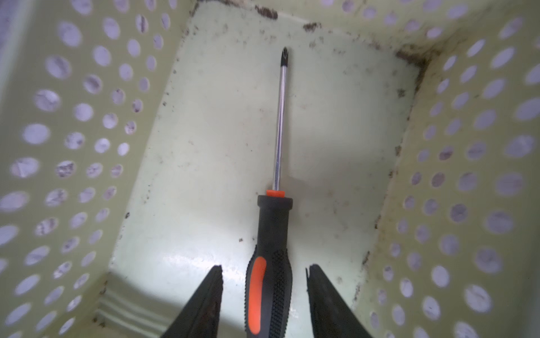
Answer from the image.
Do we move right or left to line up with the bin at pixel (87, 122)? left
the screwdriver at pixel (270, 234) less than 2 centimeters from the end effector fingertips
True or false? False
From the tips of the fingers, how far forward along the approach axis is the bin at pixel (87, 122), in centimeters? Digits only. 4.0
